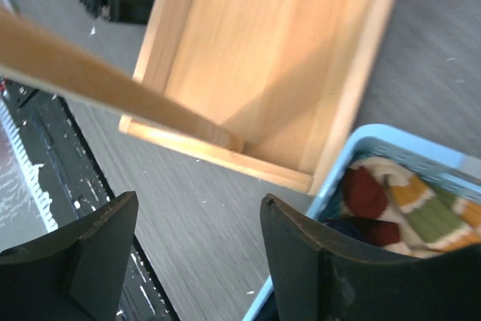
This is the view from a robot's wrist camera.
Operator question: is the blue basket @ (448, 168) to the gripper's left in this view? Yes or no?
no
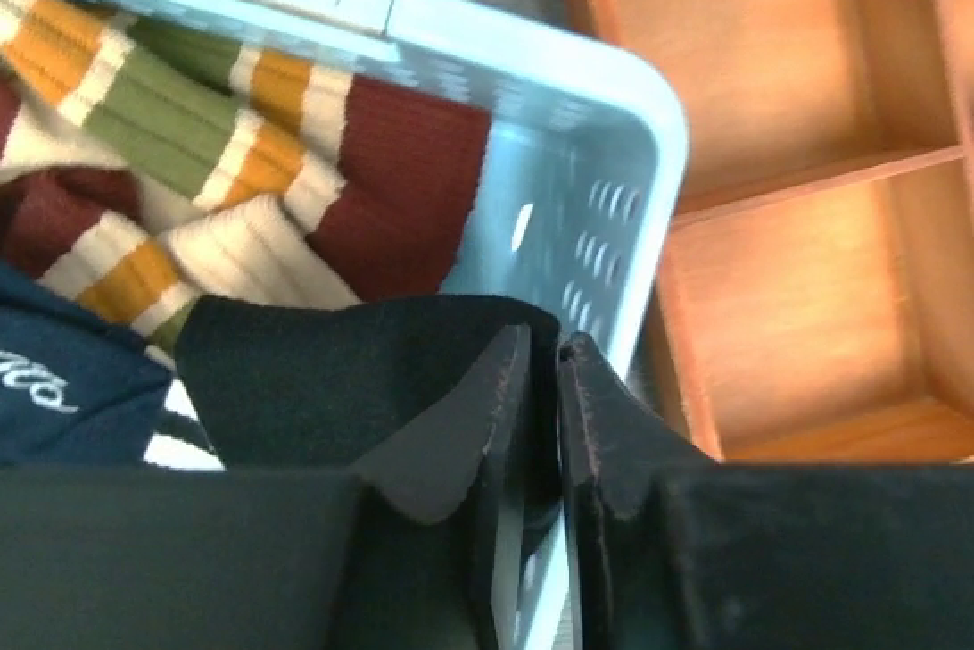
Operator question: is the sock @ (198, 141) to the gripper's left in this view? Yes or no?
yes
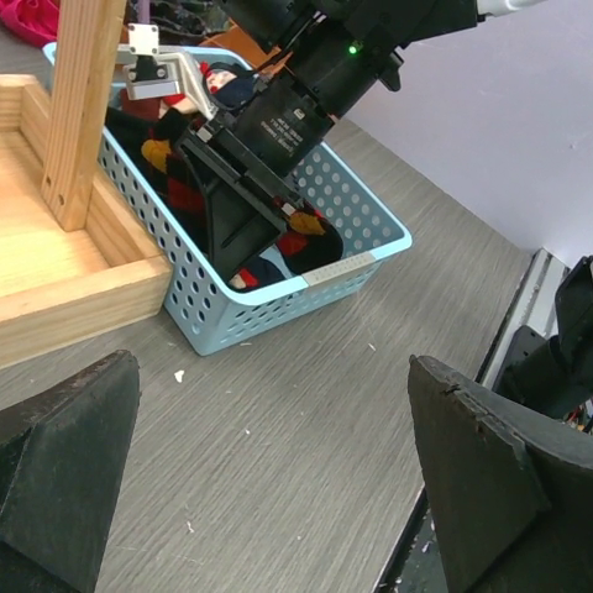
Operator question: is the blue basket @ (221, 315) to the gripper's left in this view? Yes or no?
yes
